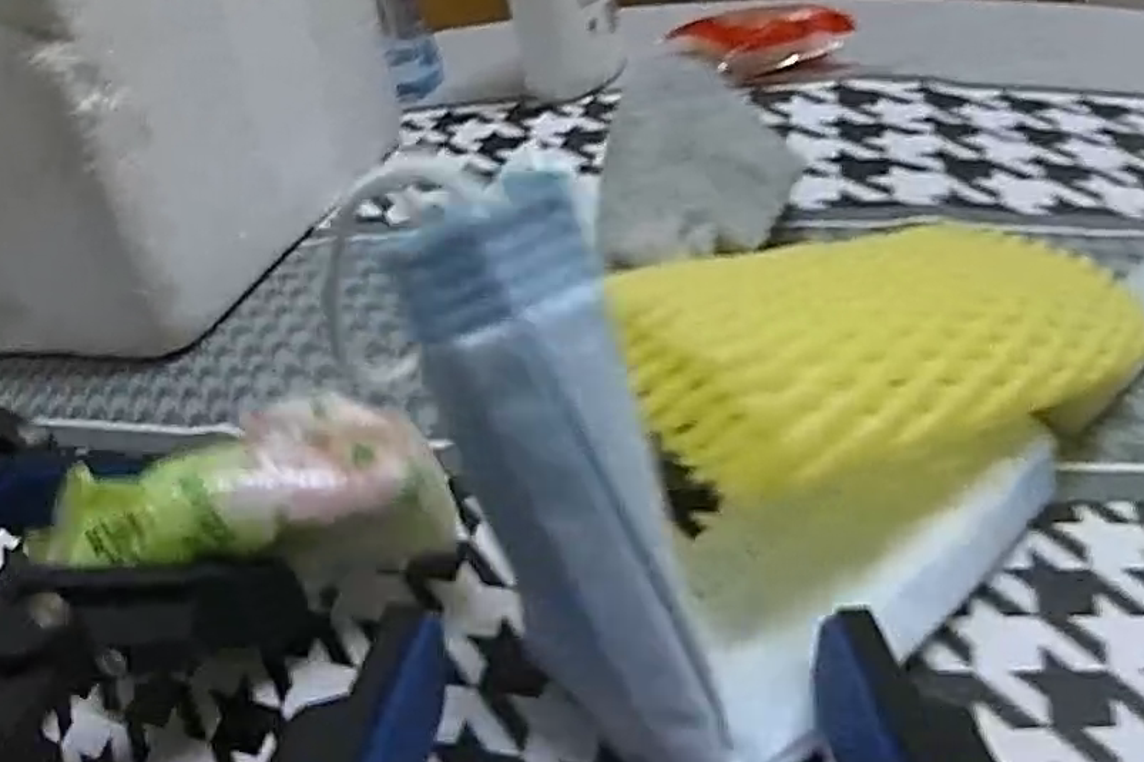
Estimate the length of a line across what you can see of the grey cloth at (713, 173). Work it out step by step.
Actual size ≈ 5.1 cm
Opposite edges: (605, 154), (792, 187)
Size in pixels = √((792 − 605)² + (187 − 154)²) = 190 px
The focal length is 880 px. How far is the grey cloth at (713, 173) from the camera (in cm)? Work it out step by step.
Distance from the camera = focal length × actual size ÷ size in pixels = 880 × 5.1 ÷ 190 = 23.6 cm
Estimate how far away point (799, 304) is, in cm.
14.3
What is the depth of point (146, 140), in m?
0.22
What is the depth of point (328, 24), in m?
0.30
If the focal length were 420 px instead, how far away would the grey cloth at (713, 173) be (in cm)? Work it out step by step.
Distance from the camera = focal length × actual size ÷ size in pixels = 420 × 5.1 ÷ 190 = 11.3 cm
